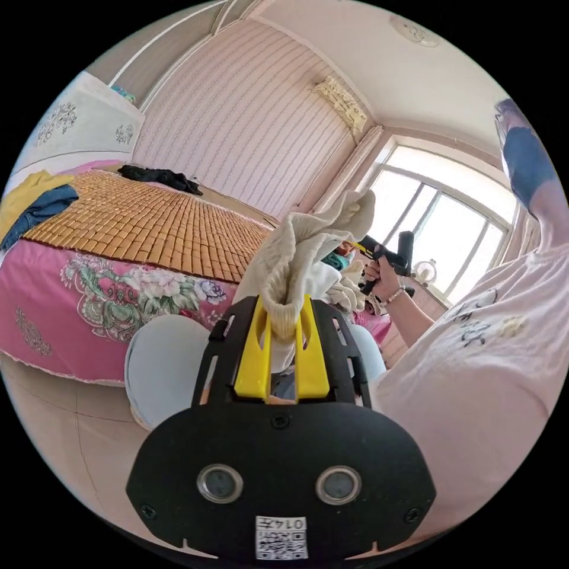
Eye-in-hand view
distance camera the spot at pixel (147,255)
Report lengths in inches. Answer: about 11.0 inches
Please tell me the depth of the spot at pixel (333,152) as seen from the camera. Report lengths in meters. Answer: about 2.073 meters
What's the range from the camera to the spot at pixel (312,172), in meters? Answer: about 2.235 meters
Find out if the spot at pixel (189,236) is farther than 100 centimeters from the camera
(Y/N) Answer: N
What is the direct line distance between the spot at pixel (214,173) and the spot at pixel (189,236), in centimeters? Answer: about 190.9 centimeters
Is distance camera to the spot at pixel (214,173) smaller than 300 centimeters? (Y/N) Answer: Y
